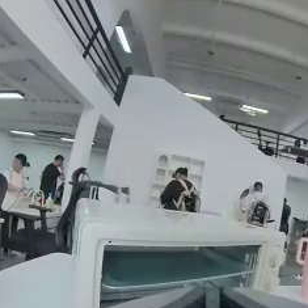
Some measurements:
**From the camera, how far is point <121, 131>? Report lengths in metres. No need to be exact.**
approx. 4.36 m

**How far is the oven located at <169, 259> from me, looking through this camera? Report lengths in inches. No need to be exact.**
approx. 16 in

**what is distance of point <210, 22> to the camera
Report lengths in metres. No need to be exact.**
approx. 5.03 m

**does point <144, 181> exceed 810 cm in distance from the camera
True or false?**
false

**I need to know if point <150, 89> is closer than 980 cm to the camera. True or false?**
true

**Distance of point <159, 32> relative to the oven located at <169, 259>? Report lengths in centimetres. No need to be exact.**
approx. 647 cm

